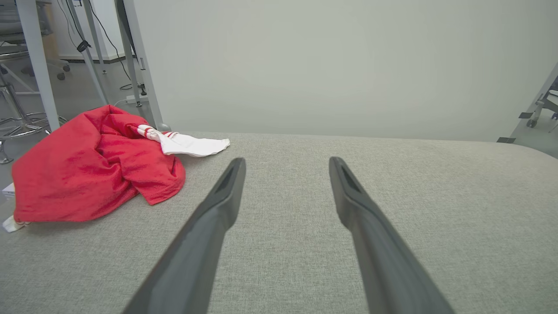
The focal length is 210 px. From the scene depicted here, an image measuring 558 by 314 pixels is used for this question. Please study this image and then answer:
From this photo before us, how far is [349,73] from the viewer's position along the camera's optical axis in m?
0.600

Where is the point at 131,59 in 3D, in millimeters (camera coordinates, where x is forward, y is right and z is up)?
(1298, -915, 560)

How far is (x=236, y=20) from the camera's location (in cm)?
54.5

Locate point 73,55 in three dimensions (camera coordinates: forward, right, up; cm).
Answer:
(233.5, -236.1, 108.6)

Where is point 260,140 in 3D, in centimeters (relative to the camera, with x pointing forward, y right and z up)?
(42.6, -3.6, 1.8)

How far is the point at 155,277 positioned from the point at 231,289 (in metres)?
0.168

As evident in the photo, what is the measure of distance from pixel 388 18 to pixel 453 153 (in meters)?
0.361

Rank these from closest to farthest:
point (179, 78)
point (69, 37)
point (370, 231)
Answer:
1. point (370, 231)
2. point (179, 78)
3. point (69, 37)

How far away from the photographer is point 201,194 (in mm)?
287

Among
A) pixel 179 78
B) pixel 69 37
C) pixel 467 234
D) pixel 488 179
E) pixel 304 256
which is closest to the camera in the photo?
pixel 304 256

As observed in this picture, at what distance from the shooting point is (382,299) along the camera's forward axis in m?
0.052

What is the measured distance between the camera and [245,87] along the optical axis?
0.641 m

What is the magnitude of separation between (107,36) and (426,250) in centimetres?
333.6

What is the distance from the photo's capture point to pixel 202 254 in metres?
0.064

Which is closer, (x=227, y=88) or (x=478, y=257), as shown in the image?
(x=478, y=257)

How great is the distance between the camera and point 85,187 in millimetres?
231

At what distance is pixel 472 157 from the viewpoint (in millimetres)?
415

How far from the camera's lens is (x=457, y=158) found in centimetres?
40.5

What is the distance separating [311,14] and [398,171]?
0.432 meters

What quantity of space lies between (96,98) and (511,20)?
225.0 cm

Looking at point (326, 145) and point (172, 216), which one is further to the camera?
point (326, 145)

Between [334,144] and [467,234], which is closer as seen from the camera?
[467,234]

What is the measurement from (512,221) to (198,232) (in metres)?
0.403
